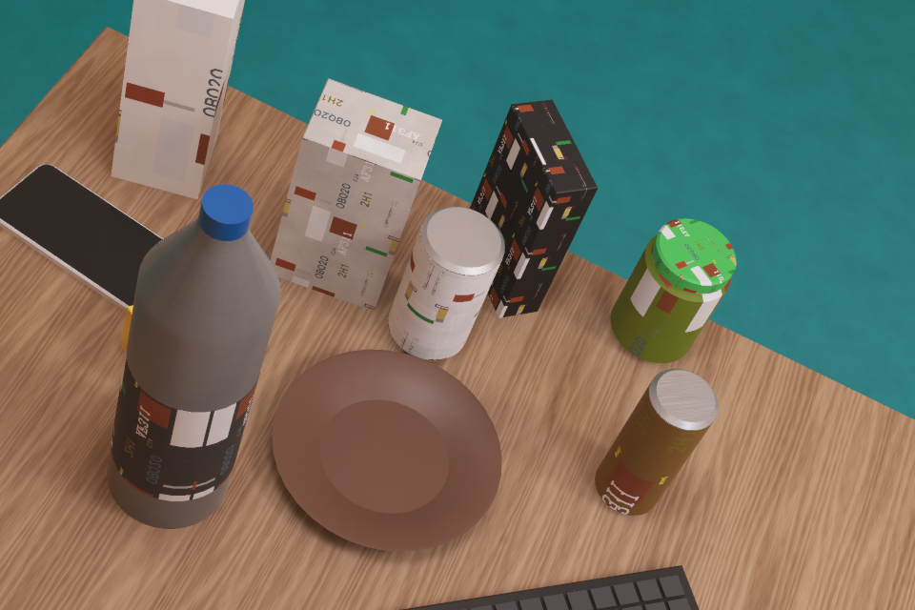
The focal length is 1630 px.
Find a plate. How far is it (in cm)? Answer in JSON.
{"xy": [387, 450], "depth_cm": 124.0}
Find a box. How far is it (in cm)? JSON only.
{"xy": [533, 203], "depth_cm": 126.0}
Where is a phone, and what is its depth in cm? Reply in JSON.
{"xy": [78, 232], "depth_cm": 128.4}
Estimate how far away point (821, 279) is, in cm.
258.6
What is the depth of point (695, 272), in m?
1.280
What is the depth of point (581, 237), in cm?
251.0
